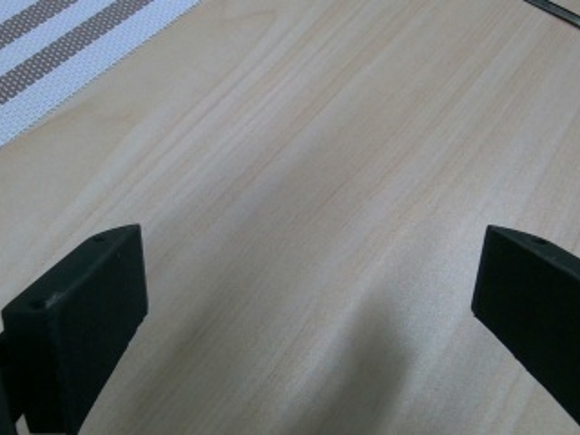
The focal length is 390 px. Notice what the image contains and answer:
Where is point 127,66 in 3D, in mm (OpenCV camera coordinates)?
(-65, -60, 154)

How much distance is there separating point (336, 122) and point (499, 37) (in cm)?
9.6

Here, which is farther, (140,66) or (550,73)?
(550,73)

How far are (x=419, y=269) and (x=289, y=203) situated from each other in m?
0.049

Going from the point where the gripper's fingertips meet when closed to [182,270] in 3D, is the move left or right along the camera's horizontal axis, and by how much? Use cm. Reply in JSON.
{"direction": "left", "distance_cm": 4.0}

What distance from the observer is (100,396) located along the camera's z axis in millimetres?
107

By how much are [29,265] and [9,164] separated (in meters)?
0.039

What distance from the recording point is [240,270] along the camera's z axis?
0.126 metres

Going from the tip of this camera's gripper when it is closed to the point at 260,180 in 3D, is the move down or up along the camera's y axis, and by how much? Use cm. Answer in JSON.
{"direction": "up", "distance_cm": 2.1}

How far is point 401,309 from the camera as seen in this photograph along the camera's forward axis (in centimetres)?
12.7

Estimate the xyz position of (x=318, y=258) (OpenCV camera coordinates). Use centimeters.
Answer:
(0.9, 1.4, 13.1)

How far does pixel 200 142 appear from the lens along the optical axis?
5.66 inches

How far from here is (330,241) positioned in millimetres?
134

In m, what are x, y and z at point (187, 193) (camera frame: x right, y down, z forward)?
(-0.036, -0.008, 0.135)

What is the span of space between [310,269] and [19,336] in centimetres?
8.6

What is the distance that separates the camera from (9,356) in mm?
59

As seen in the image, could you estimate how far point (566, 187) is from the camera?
0.154 meters

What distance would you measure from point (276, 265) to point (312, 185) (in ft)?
0.107

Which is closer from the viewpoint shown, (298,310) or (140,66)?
(298,310)

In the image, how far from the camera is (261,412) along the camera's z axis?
0.111 metres

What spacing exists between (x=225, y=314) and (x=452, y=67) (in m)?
0.141

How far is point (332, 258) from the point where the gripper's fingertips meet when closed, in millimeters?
21

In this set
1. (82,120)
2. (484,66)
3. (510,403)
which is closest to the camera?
(510,403)

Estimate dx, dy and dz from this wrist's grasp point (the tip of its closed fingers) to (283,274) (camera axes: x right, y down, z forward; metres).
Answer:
(-0.008, 0.011, 0.014)

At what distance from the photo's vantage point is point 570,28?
19.1cm

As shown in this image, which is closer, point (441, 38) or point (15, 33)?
point (15, 33)

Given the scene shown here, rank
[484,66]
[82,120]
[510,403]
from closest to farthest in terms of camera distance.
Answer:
[510,403], [82,120], [484,66]
